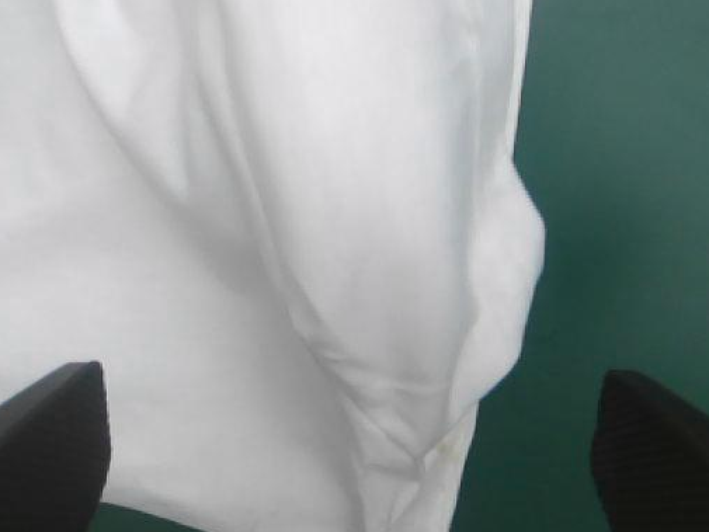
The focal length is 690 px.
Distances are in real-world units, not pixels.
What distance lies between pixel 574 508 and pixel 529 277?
0.074m

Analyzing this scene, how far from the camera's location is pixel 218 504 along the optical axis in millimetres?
209

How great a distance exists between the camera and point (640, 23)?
0.547 feet

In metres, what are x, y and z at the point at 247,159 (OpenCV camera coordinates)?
(-0.022, -0.022, 0.142)

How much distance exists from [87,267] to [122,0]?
76mm

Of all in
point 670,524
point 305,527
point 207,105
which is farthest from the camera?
point 305,527

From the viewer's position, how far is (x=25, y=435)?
94mm

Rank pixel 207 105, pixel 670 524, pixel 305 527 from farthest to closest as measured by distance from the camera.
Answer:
pixel 305 527 > pixel 207 105 > pixel 670 524

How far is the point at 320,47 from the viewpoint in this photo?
13.1 centimetres

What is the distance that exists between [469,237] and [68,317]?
0.121m

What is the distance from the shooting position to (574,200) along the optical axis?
18.1 centimetres

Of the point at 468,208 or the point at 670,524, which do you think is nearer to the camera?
the point at 670,524

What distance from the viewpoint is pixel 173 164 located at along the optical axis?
16.9 cm

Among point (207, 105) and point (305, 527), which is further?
point (305, 527)

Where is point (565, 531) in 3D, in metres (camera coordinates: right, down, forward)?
(0.061, 0.076, 0.207)

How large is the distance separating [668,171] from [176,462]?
15.9 cm

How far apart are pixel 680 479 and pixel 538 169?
99 mm

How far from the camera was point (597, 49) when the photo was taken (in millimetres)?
170

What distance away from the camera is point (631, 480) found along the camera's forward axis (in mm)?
111

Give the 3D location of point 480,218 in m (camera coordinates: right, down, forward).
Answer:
(0.031, -0.012, 0.171)

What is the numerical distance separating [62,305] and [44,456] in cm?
11.5

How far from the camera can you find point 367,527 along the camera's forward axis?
18.1 centimetres

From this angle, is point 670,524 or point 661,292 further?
point 661,292
